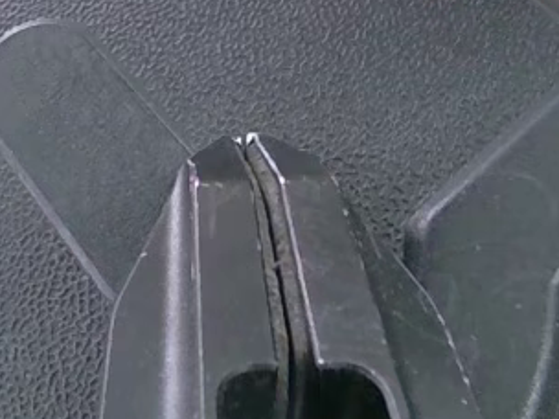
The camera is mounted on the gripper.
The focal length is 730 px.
- point (x=78, y=249) z-depth (centimetres): 10
- distance camera to point (x=451, y=307) (centimetres): 9
- point (x=488, y=113) z-depth (centimetres): 11
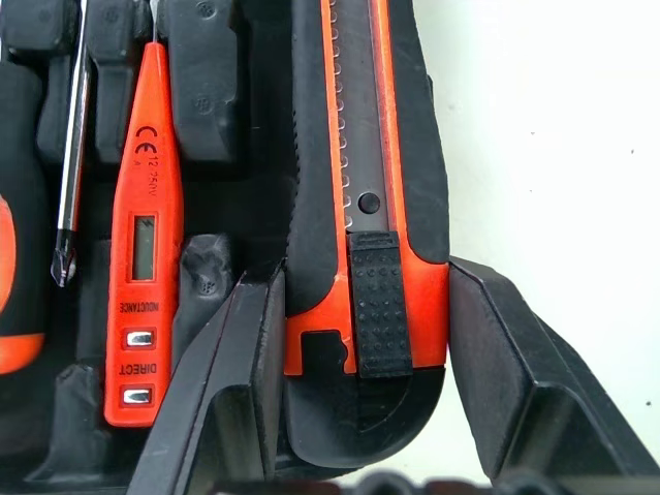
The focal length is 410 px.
- point (x=279, y=175) z-depth (centimetres): 13
- distance camera to point (x=253, y=292) (centimetres): 9
- point (x=558, y=71) z-depth (centimetres): 15
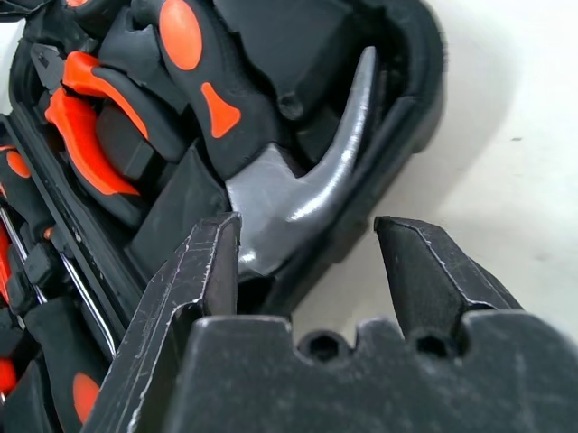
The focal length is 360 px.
- point (x=80, y=51) z-depth (centimetres): 19
- distance camera to point (x=554, y=222) (centimetres): 10
- point (x=567, y=259) z-depth (centimetres): 10
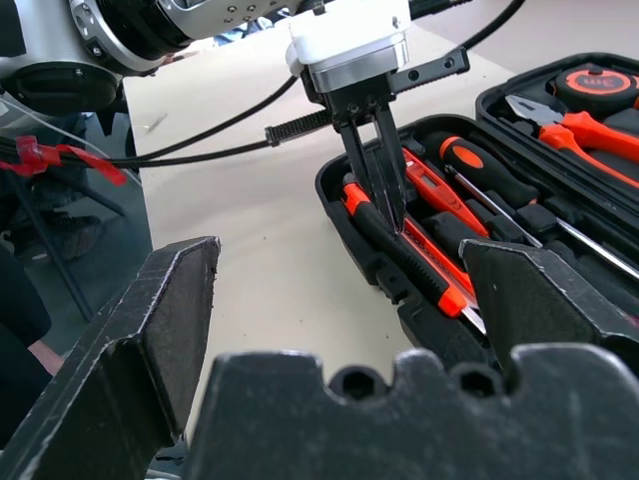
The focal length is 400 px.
- point (x=492, y=139) z-depth (centimetres): 29
- distance camera to point (x=397, y=454) (centimetres): 4
- point (x=184, y=172) z-depth (centimetres): 39
